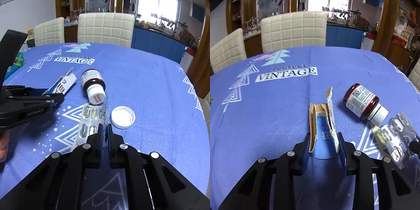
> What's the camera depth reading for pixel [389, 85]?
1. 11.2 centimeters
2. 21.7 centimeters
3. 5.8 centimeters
2
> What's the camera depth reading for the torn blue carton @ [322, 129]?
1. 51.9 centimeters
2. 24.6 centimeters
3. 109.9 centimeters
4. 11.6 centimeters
4
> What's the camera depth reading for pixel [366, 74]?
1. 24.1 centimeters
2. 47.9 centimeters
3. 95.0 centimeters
1
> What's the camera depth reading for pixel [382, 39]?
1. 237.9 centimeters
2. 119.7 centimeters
2
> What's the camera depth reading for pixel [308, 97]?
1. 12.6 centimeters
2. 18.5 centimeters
2
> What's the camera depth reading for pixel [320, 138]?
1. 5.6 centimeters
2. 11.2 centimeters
2
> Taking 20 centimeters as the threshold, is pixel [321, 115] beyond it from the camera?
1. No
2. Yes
1
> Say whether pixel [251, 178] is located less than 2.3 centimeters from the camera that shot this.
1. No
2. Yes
1
